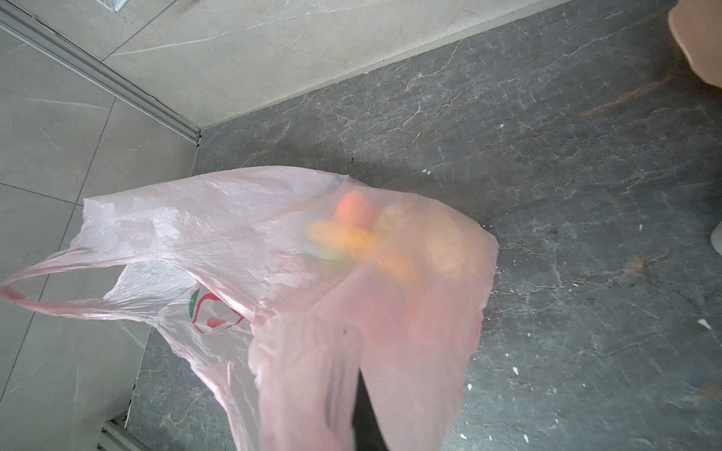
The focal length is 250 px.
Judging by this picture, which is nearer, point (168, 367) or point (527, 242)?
point (527, 242)

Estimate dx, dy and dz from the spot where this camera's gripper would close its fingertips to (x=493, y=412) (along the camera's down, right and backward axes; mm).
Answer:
(136, 159, -174)

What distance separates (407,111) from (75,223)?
28.95 inches

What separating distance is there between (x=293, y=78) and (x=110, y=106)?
462mm

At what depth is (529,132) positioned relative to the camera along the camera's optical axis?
322mm

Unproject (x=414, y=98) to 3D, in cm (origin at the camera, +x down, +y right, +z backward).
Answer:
(-19.7, 11.4, -41.7)

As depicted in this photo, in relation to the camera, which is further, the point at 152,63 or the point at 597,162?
the point at 152,63

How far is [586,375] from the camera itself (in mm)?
244

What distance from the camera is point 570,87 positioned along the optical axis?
0.314 metres

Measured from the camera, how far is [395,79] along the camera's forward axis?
0.445 metres

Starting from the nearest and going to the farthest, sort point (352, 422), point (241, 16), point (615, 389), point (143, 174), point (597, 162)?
point (352, 422) < point (615, 389) < point (597, 162) < point (241, 16) < point (143, 174)

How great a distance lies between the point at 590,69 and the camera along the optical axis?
309 millimetres

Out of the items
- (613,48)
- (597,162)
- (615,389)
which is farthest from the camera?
(613,48)

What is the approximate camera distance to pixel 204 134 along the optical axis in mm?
718

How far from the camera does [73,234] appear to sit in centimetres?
55.7

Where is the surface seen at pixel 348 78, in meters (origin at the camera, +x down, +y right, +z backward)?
(-0.275, 0.006, -0.501)

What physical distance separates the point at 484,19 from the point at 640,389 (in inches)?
18.54

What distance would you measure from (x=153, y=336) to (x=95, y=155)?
421mm

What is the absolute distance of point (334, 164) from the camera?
1.512 feet

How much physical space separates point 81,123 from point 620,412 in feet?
3.236

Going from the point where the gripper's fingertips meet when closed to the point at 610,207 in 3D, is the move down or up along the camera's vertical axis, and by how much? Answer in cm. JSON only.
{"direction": "up", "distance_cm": 6.9}

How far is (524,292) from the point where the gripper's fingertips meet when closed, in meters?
0.277

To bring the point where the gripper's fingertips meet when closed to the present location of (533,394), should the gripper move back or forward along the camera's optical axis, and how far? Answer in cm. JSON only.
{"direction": "forward", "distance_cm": 16.3}

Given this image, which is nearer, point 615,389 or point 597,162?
point 615,389

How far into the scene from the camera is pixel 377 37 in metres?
0.452

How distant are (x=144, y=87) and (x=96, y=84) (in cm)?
9.1

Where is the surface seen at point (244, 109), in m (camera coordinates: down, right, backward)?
(-0.281, -0.258, -0.650)
